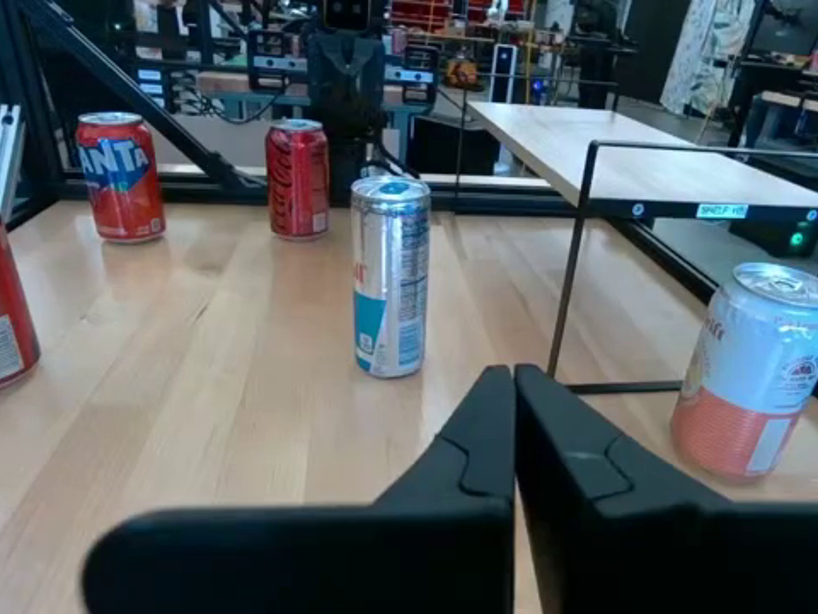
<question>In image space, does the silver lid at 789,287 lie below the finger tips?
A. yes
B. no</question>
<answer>B.</answer>
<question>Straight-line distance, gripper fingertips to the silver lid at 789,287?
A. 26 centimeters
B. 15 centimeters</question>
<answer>A.</answer>
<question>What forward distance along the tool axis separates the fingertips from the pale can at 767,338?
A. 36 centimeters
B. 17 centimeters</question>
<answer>B.</answer>
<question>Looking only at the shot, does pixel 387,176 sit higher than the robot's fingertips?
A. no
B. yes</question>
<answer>B.</answer>
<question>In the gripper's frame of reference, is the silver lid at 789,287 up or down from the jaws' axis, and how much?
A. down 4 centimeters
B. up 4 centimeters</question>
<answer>A.</answer>
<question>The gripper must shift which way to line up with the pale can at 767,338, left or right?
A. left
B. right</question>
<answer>B.</answer>
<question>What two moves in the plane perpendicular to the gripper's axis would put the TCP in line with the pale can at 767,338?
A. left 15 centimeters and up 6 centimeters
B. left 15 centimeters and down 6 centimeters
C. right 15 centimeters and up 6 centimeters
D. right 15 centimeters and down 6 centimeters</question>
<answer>D.</answer>
